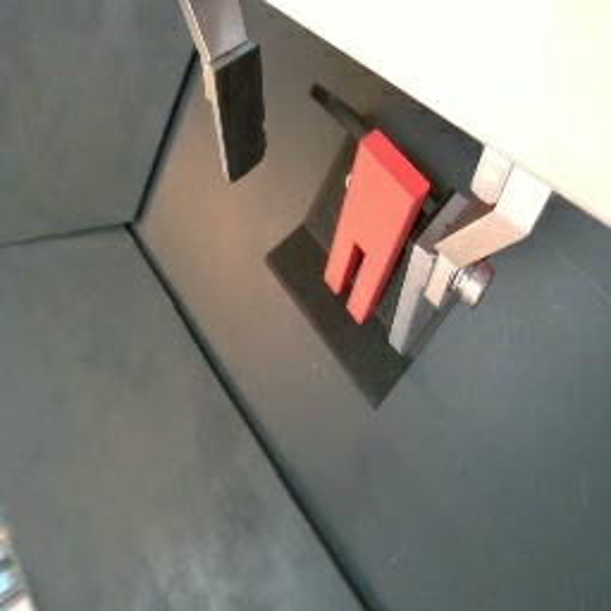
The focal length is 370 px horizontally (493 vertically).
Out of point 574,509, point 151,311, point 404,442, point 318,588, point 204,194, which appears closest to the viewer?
point 574,509

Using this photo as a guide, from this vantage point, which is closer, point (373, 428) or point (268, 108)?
point (373, 428)

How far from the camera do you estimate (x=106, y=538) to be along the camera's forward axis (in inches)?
12.63

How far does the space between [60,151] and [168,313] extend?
6.40 inches

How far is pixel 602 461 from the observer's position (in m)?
0.223

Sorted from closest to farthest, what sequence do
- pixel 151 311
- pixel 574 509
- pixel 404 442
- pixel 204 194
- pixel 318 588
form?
pixel 574 509, pixel 404 442, pixel 318 588, pixel 204 194, pixel 151 311

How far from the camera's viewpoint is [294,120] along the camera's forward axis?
0.307m

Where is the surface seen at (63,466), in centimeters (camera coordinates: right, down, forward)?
(-21.6, 11.1, 33.9)

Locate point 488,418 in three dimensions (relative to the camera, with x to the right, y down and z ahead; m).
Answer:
(0.130, 0.058, 0.254)

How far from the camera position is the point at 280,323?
1.096 ft

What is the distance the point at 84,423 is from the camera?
1.155 feet

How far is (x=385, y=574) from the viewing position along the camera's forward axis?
1.000 feet

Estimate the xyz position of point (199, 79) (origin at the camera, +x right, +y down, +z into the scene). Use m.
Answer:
(-0.095, -0.162, 0.354)

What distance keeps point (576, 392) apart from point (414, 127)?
0.540ft

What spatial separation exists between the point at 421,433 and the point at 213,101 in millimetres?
226

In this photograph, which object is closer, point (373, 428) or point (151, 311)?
point (373, 428)

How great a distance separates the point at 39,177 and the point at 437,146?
387 mm

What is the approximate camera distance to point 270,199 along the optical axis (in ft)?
1.072

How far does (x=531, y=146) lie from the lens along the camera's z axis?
60 millimetres

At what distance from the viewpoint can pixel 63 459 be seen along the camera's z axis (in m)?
0.341

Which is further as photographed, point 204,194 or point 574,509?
point 204,194

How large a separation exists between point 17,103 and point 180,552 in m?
0.347

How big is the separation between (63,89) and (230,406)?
277 millimetres
